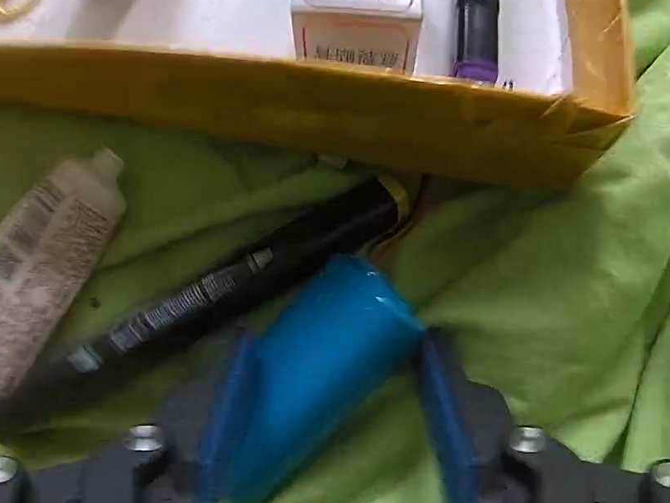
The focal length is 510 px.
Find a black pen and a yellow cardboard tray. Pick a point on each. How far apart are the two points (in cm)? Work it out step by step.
Black pen: at (212, 293), depth ≈ 12.8 cm
Yellow cardboard tray: at (245, 104), depth ≈ 12.5 cm
Difference in the image plane ≈ 4.9 cm
Depth difference = 12.8 - 12.5 = 0.3 cm
Straight-line distance = sqrt(difference in the image plane^2 + depth difference^2) = sqrt(4.9^2 + 0.3^2) = 4.9 cm
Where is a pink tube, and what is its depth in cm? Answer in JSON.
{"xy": [29, 270], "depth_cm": 13.1}
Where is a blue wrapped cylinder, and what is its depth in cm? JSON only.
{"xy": [317, 369], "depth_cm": 11.3}
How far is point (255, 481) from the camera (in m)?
0.11
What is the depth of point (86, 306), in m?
0.14
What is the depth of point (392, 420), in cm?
11.5
